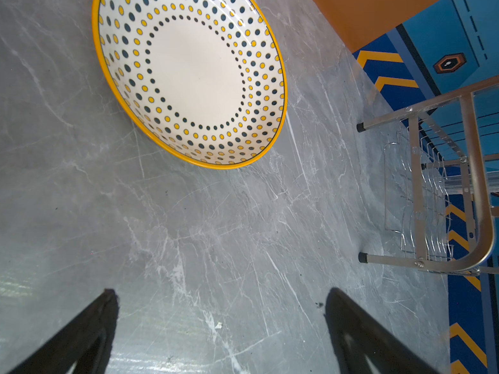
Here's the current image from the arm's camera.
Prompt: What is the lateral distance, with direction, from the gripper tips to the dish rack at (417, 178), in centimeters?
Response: Right: 30.1 centimeters.

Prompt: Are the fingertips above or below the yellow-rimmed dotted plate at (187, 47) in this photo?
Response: Below.

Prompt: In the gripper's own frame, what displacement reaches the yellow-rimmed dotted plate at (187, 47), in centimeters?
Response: Left: 3.8 centimeters / up: 10.1 centimeters / forward: 19.4 centimeters.

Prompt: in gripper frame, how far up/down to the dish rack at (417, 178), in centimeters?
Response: Down: 6.3 centimeters.

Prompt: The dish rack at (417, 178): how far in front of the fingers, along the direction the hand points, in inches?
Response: 9.3 inches.

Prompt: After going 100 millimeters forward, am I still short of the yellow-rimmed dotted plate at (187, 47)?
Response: Yes.

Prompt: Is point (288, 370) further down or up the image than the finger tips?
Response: Down.

